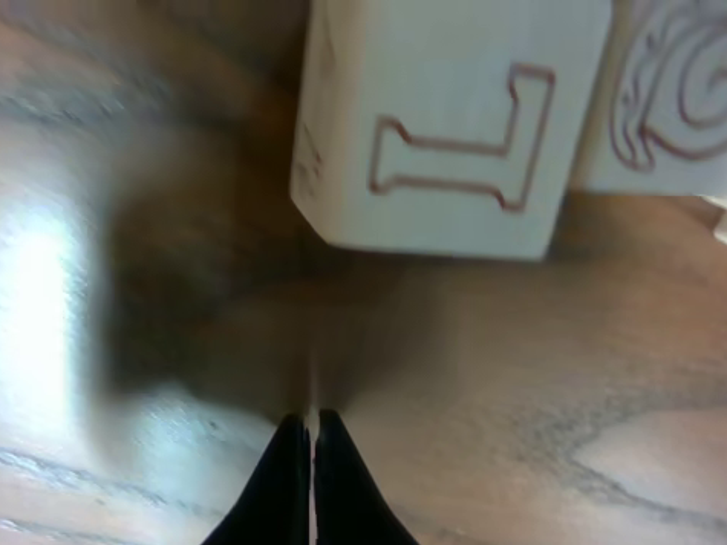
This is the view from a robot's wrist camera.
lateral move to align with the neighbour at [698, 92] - 0.047 meters right
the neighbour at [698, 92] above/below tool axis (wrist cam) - 0.066 meters up
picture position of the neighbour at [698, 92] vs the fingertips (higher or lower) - higher
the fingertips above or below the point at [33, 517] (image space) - above
